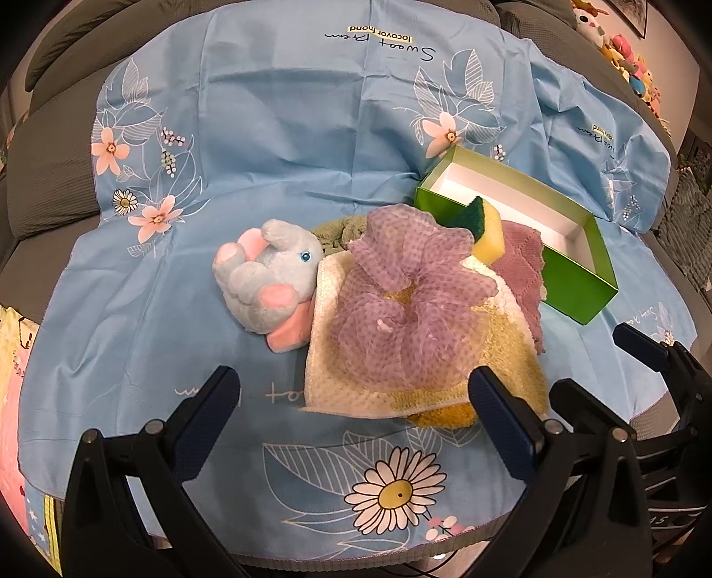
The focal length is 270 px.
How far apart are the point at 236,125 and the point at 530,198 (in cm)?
48.8

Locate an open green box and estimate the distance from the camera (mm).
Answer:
[574, 266], 224 mm

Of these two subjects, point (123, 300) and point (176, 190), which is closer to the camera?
point (123, 300)

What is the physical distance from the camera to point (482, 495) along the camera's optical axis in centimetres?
15.4

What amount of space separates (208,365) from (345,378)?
13.1 centimetres

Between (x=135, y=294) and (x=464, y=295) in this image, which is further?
(x=135, y=294)

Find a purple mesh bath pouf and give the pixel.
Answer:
[409,293]

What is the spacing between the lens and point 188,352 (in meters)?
0.22

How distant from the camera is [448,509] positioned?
15.0 centimetres

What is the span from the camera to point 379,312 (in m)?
0.16

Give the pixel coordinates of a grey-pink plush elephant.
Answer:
(272, 280)

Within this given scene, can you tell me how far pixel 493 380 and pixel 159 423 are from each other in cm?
11.9

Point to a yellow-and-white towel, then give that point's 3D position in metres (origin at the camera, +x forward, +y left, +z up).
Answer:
(507,355), at (0.155, -0.098, -0.042)

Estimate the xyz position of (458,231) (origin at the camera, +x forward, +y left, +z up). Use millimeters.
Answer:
(170, -67, 39)

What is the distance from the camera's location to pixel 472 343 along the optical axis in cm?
13.9

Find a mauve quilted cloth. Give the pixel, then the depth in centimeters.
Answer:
(521, 262), 22.8 centimeters

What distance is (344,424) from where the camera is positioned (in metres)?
0.19

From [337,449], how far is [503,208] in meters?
0.43

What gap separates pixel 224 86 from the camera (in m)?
0.29

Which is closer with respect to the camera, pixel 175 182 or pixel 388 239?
pixel 388 239

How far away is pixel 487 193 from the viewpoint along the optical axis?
409 millimetres

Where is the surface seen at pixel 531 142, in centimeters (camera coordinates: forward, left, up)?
(42.1, -36.4, 30.8)

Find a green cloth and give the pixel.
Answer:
(338,231)
